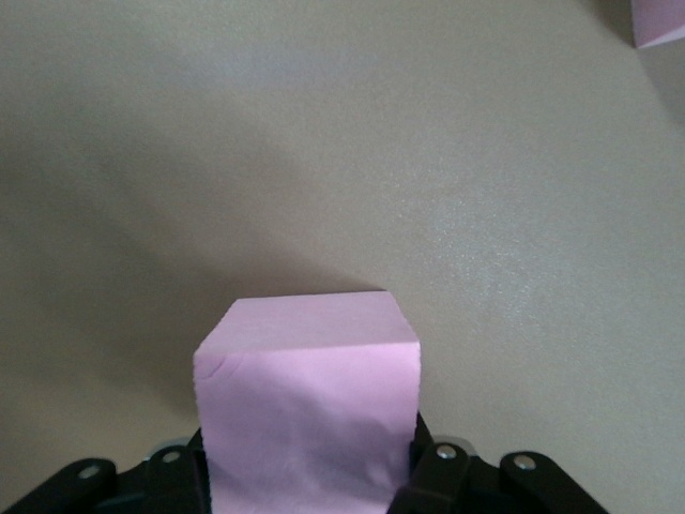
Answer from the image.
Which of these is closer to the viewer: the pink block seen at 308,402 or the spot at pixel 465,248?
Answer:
the pink block seen at 308,402
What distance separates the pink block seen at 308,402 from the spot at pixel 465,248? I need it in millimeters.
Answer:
around 92 mm
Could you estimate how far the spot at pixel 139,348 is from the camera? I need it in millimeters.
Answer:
around 164 mm
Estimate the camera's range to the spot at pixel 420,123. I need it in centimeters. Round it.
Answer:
around 16 cm
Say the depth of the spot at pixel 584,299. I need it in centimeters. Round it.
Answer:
around 18 cm
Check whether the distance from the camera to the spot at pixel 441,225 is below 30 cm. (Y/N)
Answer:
Y
